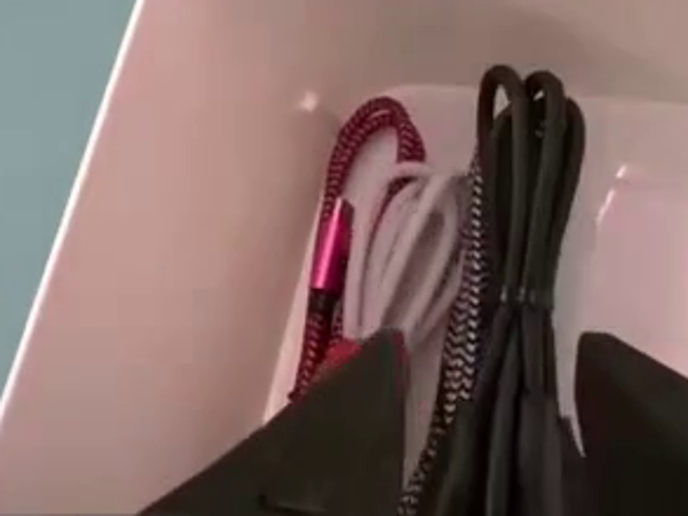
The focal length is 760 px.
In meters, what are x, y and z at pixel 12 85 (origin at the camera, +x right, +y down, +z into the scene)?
(-0.126, -0.067, 0.303)

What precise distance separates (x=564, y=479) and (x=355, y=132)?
111 mm

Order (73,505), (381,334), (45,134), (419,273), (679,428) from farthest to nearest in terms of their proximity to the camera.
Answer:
(45,134) → (419,273) → (73,505) → (381,334) → (679,428)

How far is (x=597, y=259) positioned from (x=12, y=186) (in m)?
0.208

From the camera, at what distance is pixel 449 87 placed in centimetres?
22.1

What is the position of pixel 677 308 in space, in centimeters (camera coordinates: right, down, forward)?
(8.5, 1.3, 18.7)

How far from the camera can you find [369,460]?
0.238ft

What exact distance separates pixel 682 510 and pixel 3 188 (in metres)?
0.272

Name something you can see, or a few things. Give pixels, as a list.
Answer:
- dark red cable [332,242]
- white cable [414,252]

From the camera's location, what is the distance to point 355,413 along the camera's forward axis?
0.078 metres

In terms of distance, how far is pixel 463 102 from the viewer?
0.715ft

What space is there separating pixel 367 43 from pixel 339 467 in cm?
16.2

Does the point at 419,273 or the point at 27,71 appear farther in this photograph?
the point at 27,71

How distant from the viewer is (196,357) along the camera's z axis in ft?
0.615

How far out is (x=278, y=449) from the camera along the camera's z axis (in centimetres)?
7.1

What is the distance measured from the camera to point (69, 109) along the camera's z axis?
29.0 centimetres

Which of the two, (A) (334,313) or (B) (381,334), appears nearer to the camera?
(B) (381,334)

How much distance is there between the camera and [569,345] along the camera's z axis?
0.193 metres
